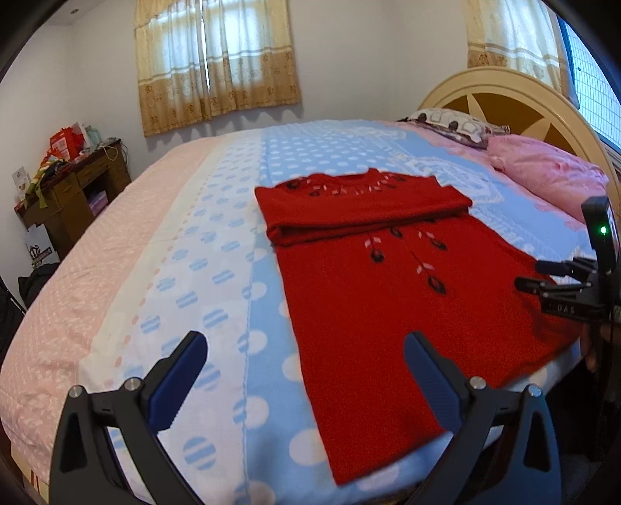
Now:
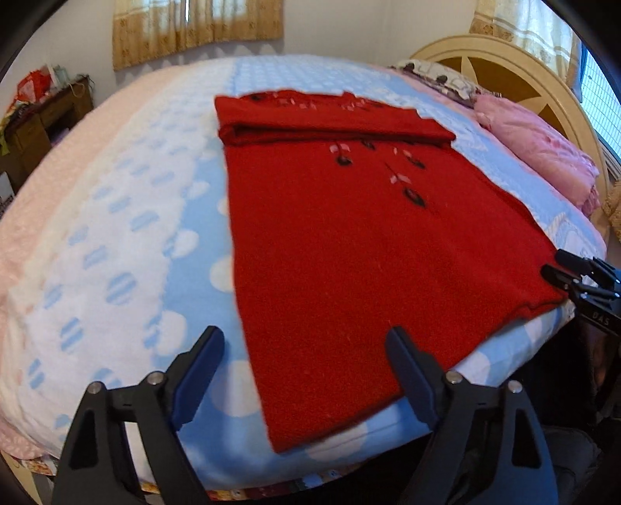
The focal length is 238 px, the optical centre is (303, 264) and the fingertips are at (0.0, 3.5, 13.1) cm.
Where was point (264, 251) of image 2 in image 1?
[322, 350]
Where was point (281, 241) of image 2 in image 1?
[335, 341]
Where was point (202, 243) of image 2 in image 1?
[271, 342]
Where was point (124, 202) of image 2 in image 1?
[190, 297]
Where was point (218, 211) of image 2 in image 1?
[279, 314]
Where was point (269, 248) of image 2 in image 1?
[325, 347]
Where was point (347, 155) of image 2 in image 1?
[379, 248]
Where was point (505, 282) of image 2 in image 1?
[512, 349]
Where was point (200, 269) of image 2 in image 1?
[273, 364]
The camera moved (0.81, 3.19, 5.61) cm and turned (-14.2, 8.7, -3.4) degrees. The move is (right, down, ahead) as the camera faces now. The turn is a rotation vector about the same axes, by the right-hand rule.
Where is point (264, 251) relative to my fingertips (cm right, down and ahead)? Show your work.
In image 1: (322, 350)
Lens distortion: too large to triangulate
Depth ≈ 15.1 cm
Right of the camera = (x − centre x) × depth ÷ focal length = (264 − 303) × 15.1 ÷ 238 = -2.5 cm
Down from the camera = (y − centre y) × depth ÷ focal length = (251 − 264) × 15.1 ÷ 238 = -0.8 cm
Offset = (right, down, depth) − fingertips = (-2.5, -0.8, 15.1) − (0.0, 3.5, 13.1) = (-2.5, -4.3, 2.0) cm
Is that point where the fingertips would close? no
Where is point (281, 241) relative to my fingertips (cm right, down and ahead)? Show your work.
In image 1: (335, 341)
Lens distortion: too large to triangulate
Depth ≈ 15.8 cm
Right of the camera = (x − centre x) × depth ÷ focal length = (281 − 303) × 15.8 ÷ 238 = -1.5 cm
Down from the camera = (y − centre y) × depth ÷ focal length = (241 − 264) × 15.8 ÷ 238 = -1.5 cm
Offset = (right, down, depth) − fingertips = (-1.5, -1.5, 15.8) − (0.0, 3.5, 13.1) = (-1.5, -5.0, 2.7) cm
Is that point where the fingertips would close? no
